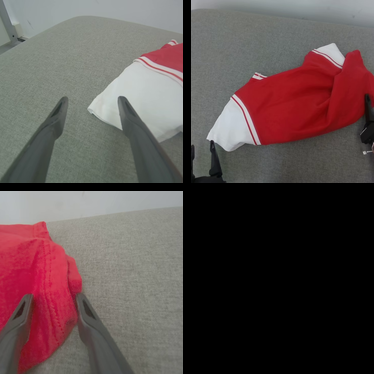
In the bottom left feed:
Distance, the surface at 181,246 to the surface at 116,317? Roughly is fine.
Measured point to point, the surface at 181,246 and the surface at 116,317 are 10 centimetres apart.

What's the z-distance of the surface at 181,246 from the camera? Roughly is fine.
Measured from the camera, the surface at 181,246 is 16 centimetres away.

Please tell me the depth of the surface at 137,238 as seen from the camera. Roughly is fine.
Looking through the camera, the surface at 137,238 is about 18 centimetres away.

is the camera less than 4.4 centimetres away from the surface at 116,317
no

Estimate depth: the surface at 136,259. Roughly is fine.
The distance between the camera and the surface at 136,259 comes out to 15 centimetres.

